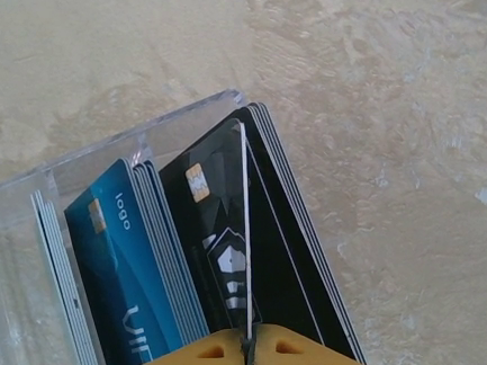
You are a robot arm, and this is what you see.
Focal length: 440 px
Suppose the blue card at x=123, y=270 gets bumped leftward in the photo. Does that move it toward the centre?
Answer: no
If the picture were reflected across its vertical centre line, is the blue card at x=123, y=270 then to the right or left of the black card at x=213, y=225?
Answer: right
